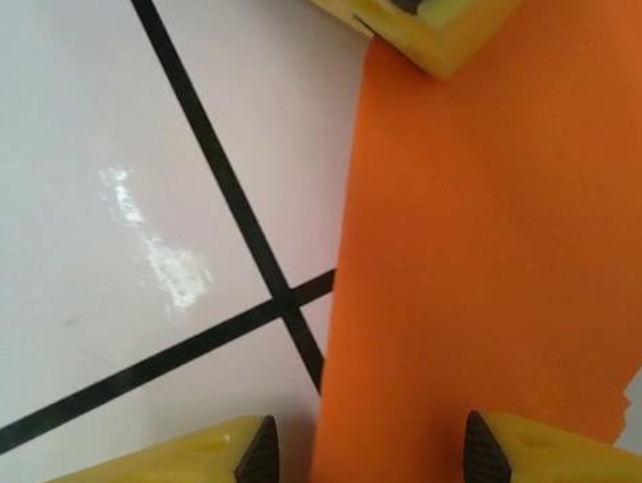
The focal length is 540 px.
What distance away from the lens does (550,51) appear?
0.388 feet

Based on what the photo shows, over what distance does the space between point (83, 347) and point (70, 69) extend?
52 millimetres

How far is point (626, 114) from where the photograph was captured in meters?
0.119

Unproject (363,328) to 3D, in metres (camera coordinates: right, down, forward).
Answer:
(0.008, 0.017, 0.105)

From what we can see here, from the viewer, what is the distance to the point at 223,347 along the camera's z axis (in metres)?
0.102

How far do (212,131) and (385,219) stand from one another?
0.038 meters

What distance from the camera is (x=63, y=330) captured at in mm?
98

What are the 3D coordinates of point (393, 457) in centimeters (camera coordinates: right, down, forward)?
(1.4, 4.1, 10.2)

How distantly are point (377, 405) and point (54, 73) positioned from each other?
0.088 meters

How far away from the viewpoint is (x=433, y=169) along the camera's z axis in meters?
0.111

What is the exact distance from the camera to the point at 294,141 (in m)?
0.112

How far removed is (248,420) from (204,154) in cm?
5.1

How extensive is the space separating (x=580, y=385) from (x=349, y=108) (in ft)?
0.251

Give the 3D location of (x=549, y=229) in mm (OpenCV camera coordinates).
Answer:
(49, -3, 113)

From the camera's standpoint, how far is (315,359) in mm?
104

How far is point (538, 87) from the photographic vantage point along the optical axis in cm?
11.7

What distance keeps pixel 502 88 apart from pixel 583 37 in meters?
0.025

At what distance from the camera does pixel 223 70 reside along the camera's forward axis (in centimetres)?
11.2

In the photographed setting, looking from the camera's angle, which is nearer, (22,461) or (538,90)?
(22,461)
